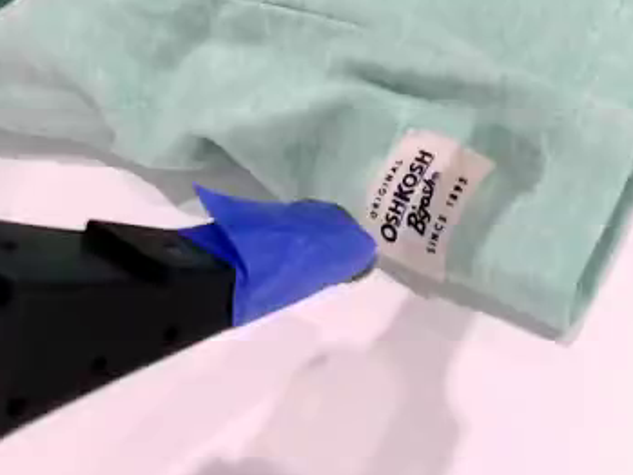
Depth estimate for the surface at (463,470), please. Tell me briefly. That's 5.1 in.
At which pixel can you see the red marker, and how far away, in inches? I can't find the red marker in this picture.
Depth of the surface at (258,356) from the viewer? Tell me briefly. It's about 6.2 in away.
